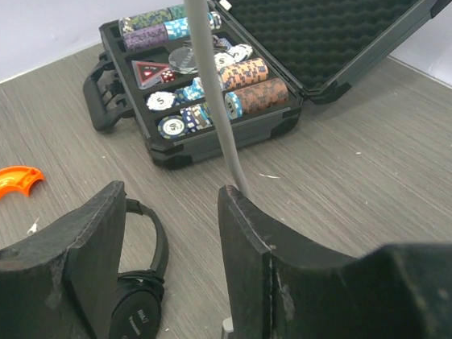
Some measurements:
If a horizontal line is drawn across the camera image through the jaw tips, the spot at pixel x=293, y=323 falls below it.
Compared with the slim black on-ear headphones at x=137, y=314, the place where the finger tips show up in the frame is higher.
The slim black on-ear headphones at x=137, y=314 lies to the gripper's left.
